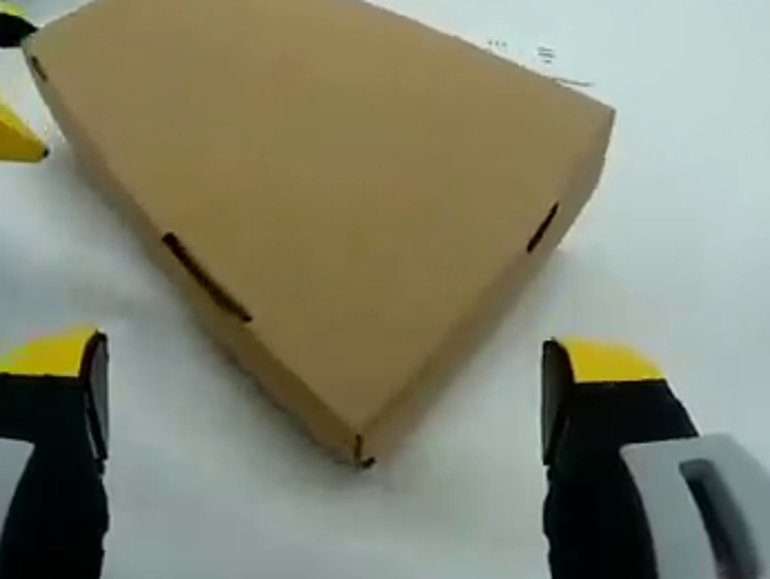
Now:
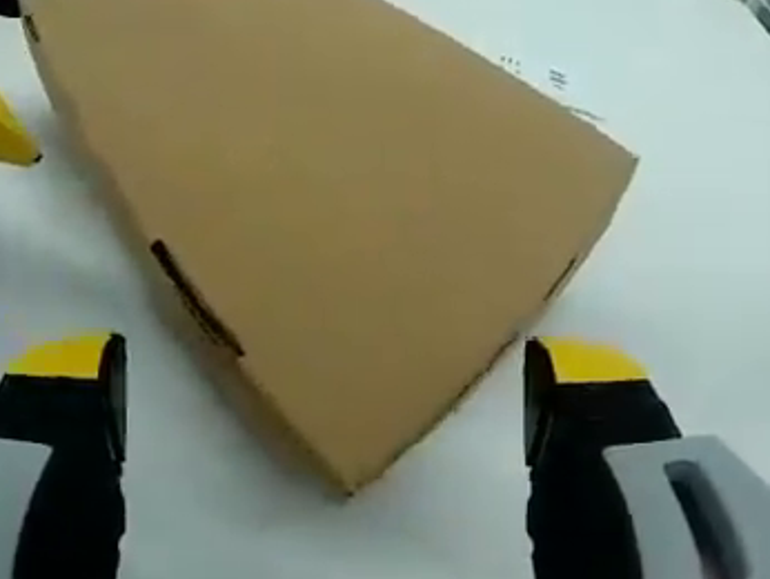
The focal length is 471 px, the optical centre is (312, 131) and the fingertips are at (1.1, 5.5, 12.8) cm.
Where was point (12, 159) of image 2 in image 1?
[17, 157]
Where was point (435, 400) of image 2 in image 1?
[429, 344]
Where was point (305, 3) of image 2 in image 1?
[285, 12]
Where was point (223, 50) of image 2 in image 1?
[211, 63]
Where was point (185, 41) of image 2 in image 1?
[176, 60]
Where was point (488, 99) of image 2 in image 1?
[470, 79]
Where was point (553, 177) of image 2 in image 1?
[524, 135]
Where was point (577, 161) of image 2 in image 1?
[556, 121]
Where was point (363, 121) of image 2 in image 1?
[343, 108]
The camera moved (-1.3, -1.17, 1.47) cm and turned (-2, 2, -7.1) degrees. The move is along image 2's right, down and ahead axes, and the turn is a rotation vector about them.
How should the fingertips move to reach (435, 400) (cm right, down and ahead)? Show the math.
In image 1: (429, 344)
Lens distortion: too large to triangulate
Depth ≈ 8.9 cm
Right of the camera ≈ 2.7 cm
Down from the camera ≈ 5.9 cm
From the fingertips = (right, down, depth) - fingertips = (2.7, 5.9, 8.9) - (1.1, 5.5, 12.8) = (1.6, 0.4, -3.9) cm
Between the fingers? maybe
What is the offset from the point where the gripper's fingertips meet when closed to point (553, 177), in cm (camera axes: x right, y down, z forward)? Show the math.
In image 1: (524, 135)
Lens distortion: too large to triangulate
Depth ≈ 14.0 cm
Right of the camera ≈ 7.9 cm
Down from the camera ≈ 1.5 cm
From the fingertips = (right, down, depth) - fingertips = (7.9, 1.5, 14.0) - (1.1, 5.5, 12.8) = (6.8, -4.0, 1.2) cm
Between the fingers? no
